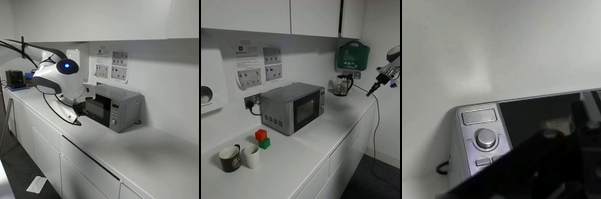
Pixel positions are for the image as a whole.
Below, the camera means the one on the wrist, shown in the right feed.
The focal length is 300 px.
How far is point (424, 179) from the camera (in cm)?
72.8
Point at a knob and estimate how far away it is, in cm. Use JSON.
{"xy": [486, 138], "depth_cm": 49.8}
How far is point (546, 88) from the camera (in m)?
0.61
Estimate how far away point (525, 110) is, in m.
0.57
